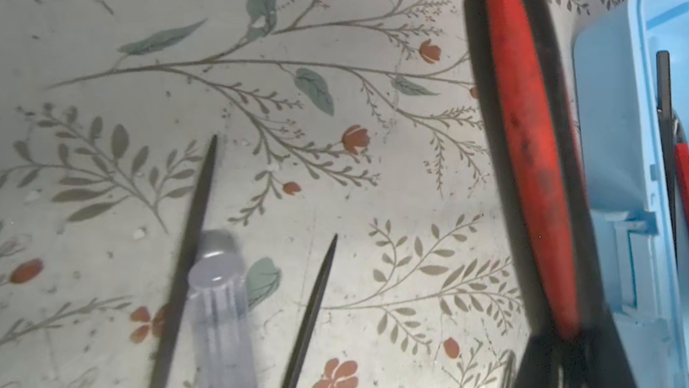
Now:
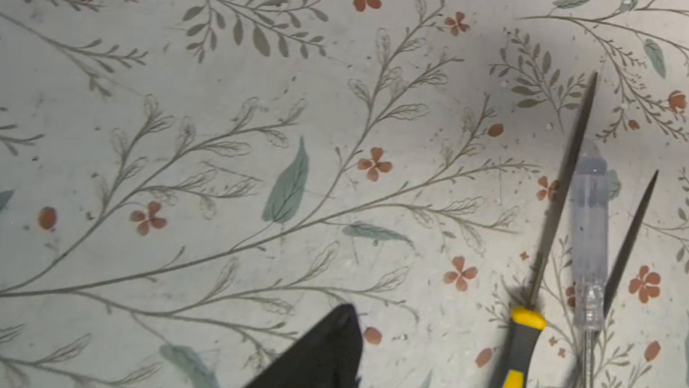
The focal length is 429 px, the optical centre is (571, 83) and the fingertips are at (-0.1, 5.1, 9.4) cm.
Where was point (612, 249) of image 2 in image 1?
[275, 360]
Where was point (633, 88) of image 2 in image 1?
[284, 140]
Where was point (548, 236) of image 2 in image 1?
out of view
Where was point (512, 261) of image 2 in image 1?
out of view
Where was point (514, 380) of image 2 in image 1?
out of view
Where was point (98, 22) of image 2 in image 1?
out of view
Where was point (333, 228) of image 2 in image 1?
out of view
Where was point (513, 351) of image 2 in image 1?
out of view
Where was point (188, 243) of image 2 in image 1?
out of view
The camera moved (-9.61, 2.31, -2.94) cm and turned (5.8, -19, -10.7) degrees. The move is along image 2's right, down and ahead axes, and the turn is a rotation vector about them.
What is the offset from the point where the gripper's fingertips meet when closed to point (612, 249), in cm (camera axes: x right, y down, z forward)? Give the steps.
In image 1: (275, 360)
Lens distortion: small
Without the rotation = (275, 360) rotated by (-5.8, 19, 10.7) degrees = (398, 329)
Parallax in x = 398 - 612 = -214 px
Pixels from centre = 398 - 571 = -173 px
Depth = (focal length * move right - pixels from centre * move ahead) / parallax = (429 * (-9.61) - (-173) * (-2.94)) / (-214) = (-4122.69 - 508.62) / (-214) = -4631.31 / (-214) = 21.6 cm
Right of the camera ~ 2.1 cm
Down from the camera ~ 7.8 cm
Offset = (right, down, depth) - fingertips = (2.1, 7.8, 21.6) - (-0.1, 5.1, 9.4) = (2.2, 2.7, 12.2) cm
Is that point where the fingertips would close? no
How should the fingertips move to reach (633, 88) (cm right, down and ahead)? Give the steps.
In image 1: (284, 140)
Lens distortion: small
Without the rotation = (284, 140) rotated by (-5.8, 19, 10.7) degrees = (447, 138)
Parallax in x = 447 - 633 = -186 px
Pixels from centre = 447 - 571 = -124 px
Depth = (focal length * move right - pixels from centre * move ahead) / parallax = (429 * (-9.61) - (-124) * (-2.94)) / (-186) = (-4122.69 - 364.56) / (-186) = -4487.25 / (-186) = 24.1 cm
Right of the camera = (x - centre x) * depth / focal length = (633 - 571) * 24.1 / 429 = 3.5 cm
Down from the camera = (y - centre y) * depth / focal length = (88 - 83) * 24.1 / 429 = 0.3 cm
Offset = (right, down, depth) - fingertips = (3.5, 0.3, 24.1) - (-0.1, 5.1, 9.4) = (3.6, -4.8, 14.7) cm
Is that point where the fingertips would close? no
